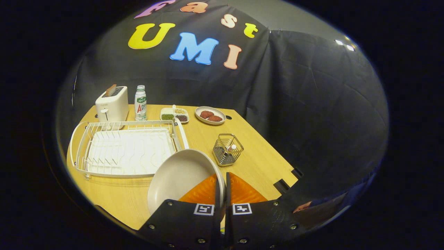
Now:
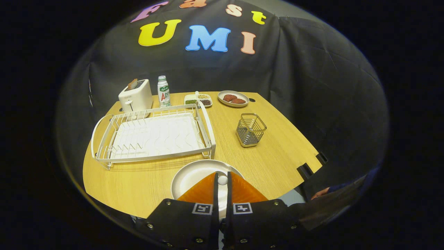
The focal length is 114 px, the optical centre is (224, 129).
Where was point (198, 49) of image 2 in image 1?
[182, 59]
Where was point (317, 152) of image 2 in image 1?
[292, 168]
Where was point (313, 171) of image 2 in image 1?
[290, 186]
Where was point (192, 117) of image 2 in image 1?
[168, 133]
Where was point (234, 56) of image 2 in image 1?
[216, 70]
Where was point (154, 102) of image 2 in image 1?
[130, 112]
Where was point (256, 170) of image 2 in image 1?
hidden
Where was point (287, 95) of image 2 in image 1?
[262, 112]
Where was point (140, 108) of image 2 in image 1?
[115, 118]
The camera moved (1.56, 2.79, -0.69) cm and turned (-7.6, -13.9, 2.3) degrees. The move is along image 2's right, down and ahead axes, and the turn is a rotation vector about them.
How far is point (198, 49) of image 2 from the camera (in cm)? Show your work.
Match in image 1: (182, 59)
Lens distortion: too large to triangulate
Depth ≈ 62.0 cm
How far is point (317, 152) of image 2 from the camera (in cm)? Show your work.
Match in image 1: (292, 168)
Lens distortion: too large to triangulate
Depth ≈ 43.2 cm
